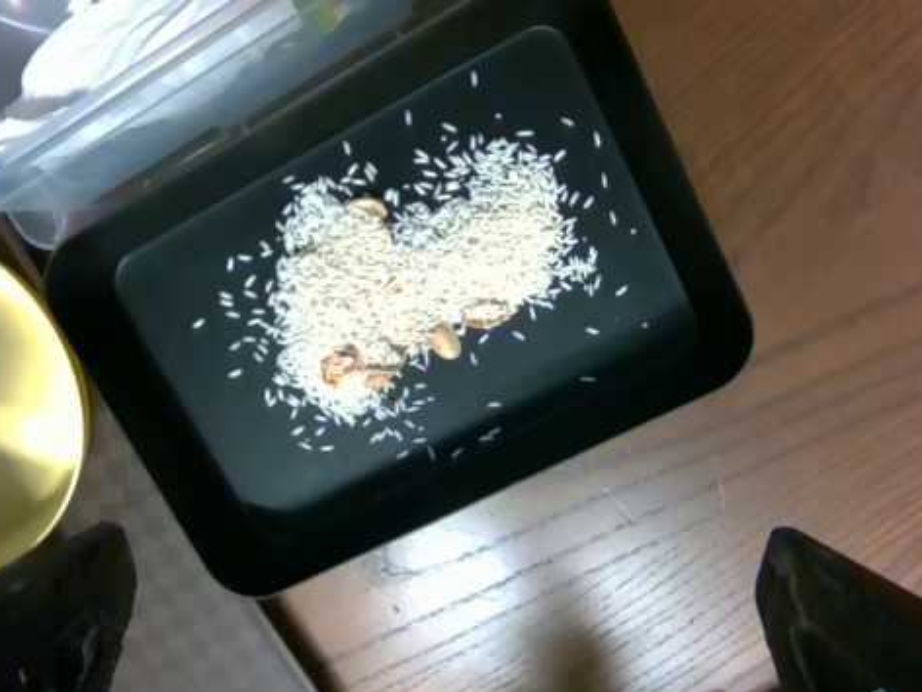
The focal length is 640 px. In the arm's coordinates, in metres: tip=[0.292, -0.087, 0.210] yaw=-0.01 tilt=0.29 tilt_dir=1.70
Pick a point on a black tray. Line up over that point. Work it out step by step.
Black tray: pixel (676, 372)
Where the gripper would land: (459, 359)
Error right in the picture ≈ 0.103 m
Error up in the picture ≈ -0.004 m
Picture right, in the arm's axes = (cos(yaw), sin(yaw)) = (cos(-0.01), sin(-0.01)) = (1.000, -0.010)
Picture up, in the arm's axes = (-sin(yaw), cos(yaw)) = (0.010, 1.000)
Move = error right × picture right + error up × picture up = 0.103 × (1.000, -0.010) + (-0.004) × (0.010, 1.000) = (0.103, -0.005) m
New position = tip + move = (0.292, -0.087) + (0.103, -0.005) = (0.395, -0.092) m
Length of the move = √(0.103² + (-0.005)²) = 0.103 m
Lined up before moving (within 0.02 m)? 0.103 ≥ 0.02, so no
